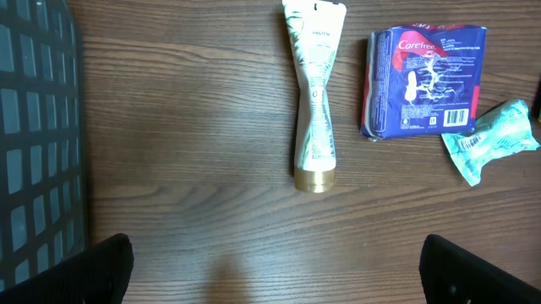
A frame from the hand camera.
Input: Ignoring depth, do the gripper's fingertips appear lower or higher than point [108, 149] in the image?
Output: In the image, the gripper's fingertips appear lower than point [108, 149].
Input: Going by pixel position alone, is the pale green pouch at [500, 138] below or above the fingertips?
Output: In the photo, the pale green pouch at [500, 138] is above the fingertips.
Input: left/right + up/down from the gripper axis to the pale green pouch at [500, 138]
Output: It's 30.3 centimetres right and 6.8 centimetres down.
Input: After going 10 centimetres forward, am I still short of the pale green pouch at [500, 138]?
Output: yes
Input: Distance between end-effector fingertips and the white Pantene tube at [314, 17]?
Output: Estimated at 26.4 centimetres.
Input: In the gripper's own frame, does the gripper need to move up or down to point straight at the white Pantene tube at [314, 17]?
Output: It's up.
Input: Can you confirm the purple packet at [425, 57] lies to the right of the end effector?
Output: yes
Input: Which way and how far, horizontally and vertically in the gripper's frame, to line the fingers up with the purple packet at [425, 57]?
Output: Shift 16.4 centimetres right and 3.6 centimetres up.
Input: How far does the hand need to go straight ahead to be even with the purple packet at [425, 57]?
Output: About 23.4 centimetres, forward only.
